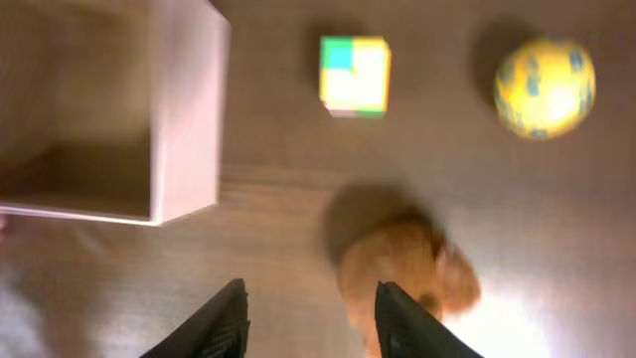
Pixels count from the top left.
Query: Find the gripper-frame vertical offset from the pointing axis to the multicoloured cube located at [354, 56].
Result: 5.3cm up
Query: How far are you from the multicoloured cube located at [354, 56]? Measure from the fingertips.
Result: 21.5cm
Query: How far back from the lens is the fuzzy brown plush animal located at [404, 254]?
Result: 26.0cm
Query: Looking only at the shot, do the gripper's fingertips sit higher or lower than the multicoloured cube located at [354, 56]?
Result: Lower
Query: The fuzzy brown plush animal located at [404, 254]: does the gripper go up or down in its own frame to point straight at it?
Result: Down
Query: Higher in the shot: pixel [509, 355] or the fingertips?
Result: The fingertips
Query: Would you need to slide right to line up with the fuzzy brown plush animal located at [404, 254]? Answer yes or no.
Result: Yes
